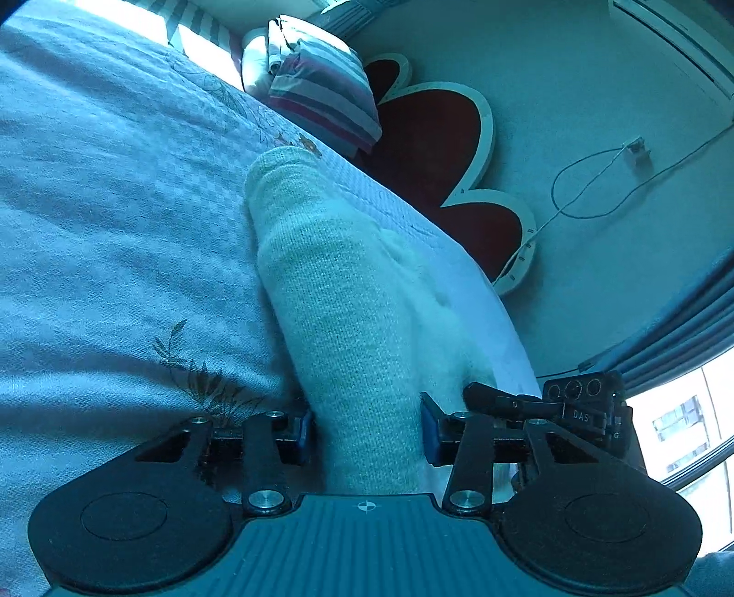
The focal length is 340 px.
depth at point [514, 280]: 104 cm
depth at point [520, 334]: 108 cm
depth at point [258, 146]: 23 cm
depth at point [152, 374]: 10 cm
